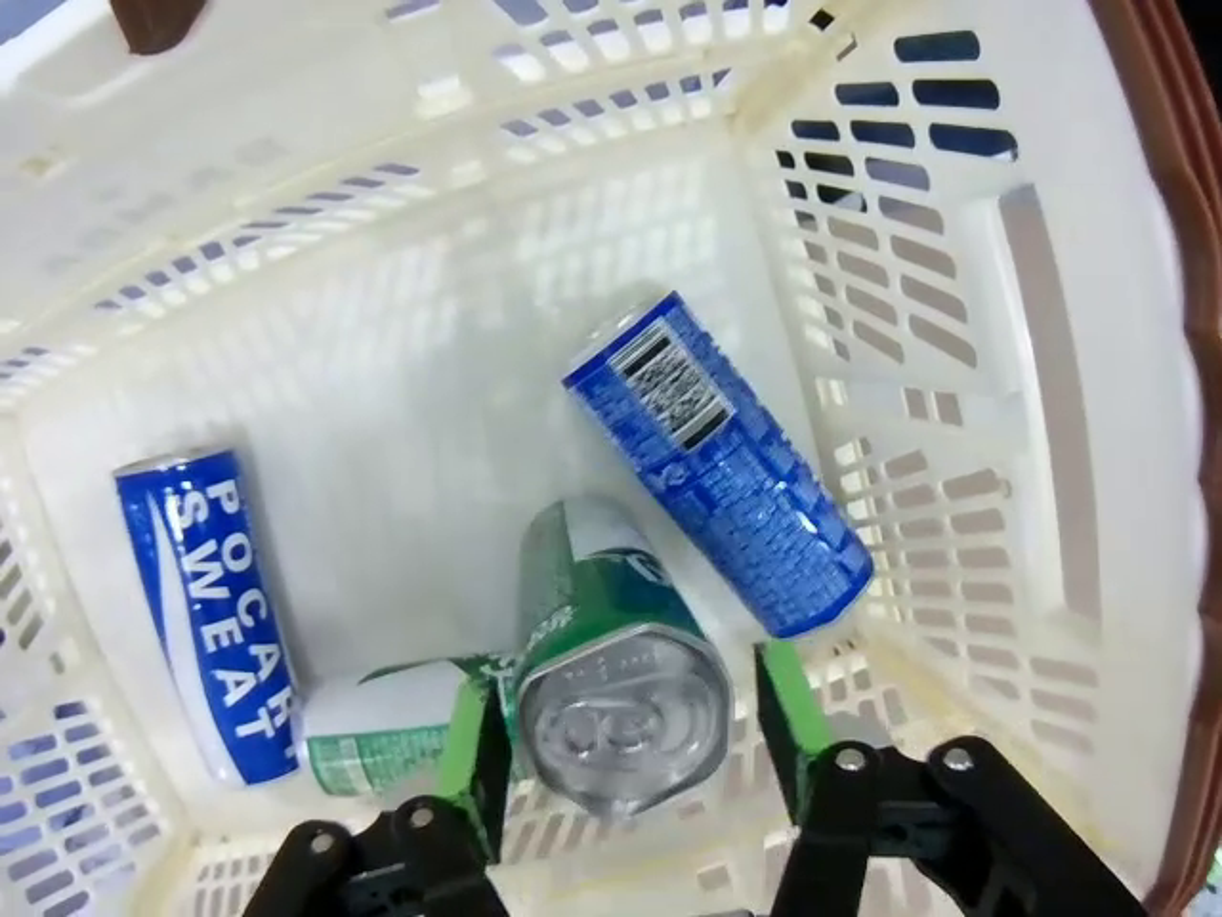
What does the blue can seen at (711,453) measure across?
Answer: 0.048 meters
